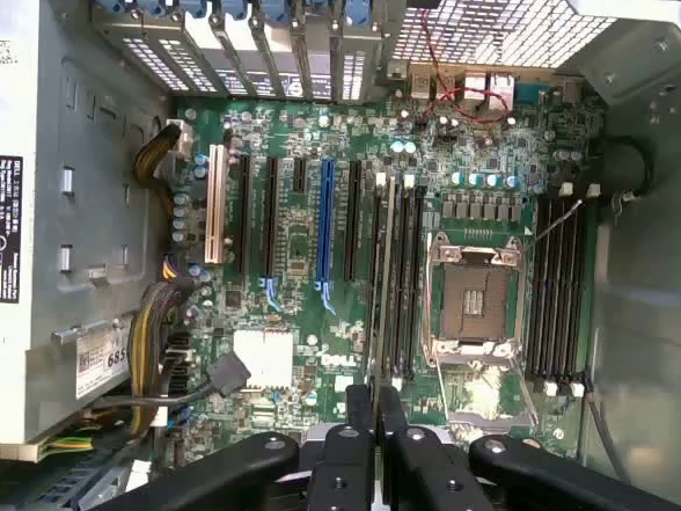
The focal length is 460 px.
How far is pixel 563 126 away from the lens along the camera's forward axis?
346mm

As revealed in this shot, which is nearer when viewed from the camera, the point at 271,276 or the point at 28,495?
the point at 28,495

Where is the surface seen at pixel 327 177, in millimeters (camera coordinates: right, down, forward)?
(-10, -56, 333)

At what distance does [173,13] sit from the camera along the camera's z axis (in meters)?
0.232

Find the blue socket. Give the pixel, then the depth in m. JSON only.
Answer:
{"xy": [326, 235], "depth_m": 0.334}

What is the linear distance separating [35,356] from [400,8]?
0.804 ft

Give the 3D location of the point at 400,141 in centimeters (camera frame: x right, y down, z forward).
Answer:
(4.4, -8.3, 33.9)

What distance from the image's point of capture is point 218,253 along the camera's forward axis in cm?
32.9

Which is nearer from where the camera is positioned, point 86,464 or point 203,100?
point 86,464

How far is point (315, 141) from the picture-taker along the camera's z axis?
0.341 m

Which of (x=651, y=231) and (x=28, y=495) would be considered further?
(x=651, y=231)

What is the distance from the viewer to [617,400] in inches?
12.56

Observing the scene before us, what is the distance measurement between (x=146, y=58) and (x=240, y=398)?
0.239m

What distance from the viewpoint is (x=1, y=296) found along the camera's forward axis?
0.193m

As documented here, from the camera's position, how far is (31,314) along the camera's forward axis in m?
0.196

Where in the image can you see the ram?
(381,285)

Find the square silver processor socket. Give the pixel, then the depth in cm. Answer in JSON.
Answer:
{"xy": [474, 297], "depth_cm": 34.5}

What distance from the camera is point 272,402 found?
1.123 feet

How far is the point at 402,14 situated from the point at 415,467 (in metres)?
0.231

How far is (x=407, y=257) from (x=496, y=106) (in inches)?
4.78
